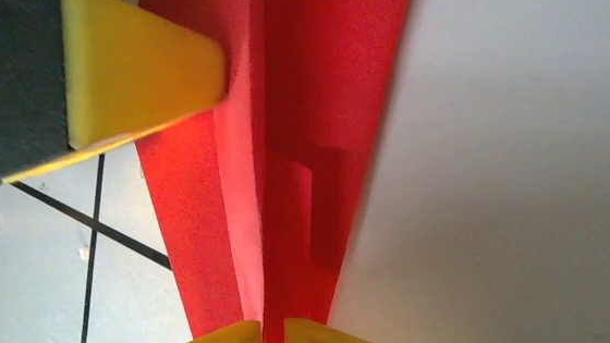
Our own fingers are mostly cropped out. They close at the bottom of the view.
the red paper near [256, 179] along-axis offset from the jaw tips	3.0 cm.
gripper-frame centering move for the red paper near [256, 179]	Left 0.4 cm; up 2.5 cm.
